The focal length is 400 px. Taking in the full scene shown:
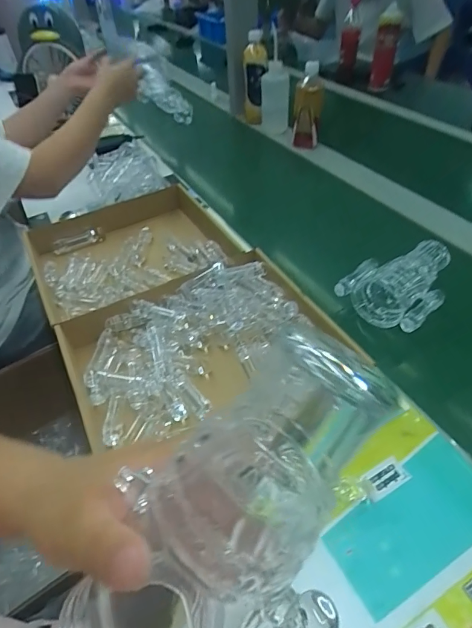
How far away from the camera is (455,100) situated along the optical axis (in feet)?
5.092

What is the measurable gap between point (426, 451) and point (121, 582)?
0.386 metres

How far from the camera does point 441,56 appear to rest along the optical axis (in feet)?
5.274

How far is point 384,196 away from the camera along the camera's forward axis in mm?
1026

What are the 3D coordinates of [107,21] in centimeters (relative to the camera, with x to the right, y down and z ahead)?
(-59.6, -135.9, 187.5)

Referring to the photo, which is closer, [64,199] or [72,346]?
[72,346]

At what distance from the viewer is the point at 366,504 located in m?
0.410

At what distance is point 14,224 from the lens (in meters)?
0.944

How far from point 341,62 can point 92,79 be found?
85.7cm

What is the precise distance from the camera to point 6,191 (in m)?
0.665

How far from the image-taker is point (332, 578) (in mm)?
368

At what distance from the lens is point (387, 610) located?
1.146ft

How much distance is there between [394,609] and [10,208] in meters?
1.021

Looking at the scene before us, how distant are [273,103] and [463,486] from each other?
0.993 metres

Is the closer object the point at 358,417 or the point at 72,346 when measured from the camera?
the point at 358,417

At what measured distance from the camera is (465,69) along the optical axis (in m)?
1.600

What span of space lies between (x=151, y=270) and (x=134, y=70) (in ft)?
1.580

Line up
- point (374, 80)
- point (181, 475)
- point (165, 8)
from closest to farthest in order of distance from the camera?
point (181, 475)
point (374, 80)
point (165, 8)

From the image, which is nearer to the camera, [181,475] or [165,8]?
[181,475]

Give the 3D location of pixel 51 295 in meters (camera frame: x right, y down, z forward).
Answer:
(-0.293, -0.029, 0.640)

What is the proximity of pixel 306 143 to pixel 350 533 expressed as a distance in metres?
0.885

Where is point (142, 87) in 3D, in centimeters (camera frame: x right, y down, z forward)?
(-20.5, -49.5, 88.1)

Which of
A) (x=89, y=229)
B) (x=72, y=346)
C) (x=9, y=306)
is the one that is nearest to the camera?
(x=72, y=346)
